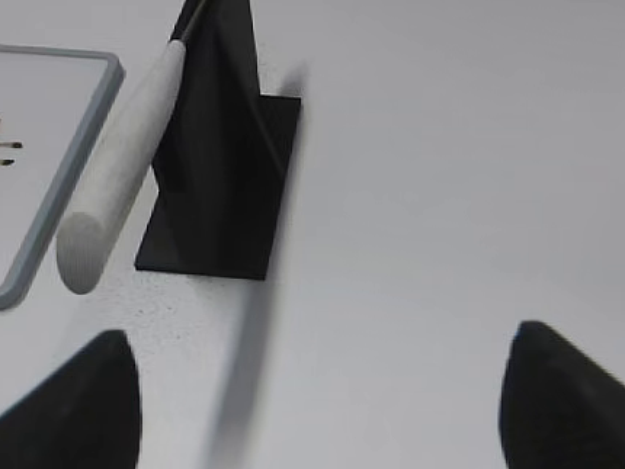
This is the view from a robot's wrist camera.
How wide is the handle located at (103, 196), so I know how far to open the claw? 2.1cm
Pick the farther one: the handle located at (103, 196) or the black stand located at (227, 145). The black stand
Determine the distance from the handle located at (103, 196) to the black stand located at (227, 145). 15.5cm
